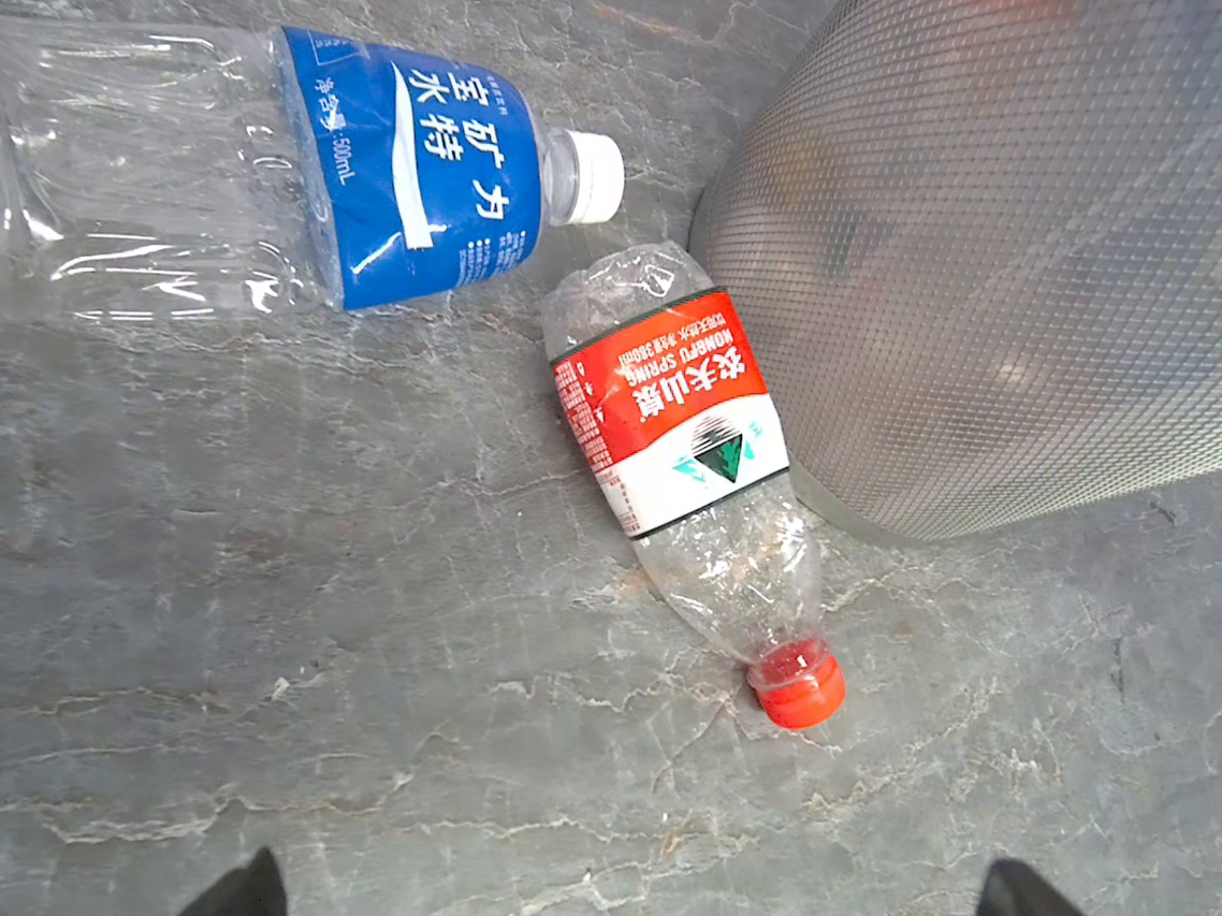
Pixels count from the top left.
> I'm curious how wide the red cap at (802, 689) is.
About 3.1 cm
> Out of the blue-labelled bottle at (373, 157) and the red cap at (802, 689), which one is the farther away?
The red cap
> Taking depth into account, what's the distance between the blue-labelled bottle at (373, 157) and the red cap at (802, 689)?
About 21.8 cm
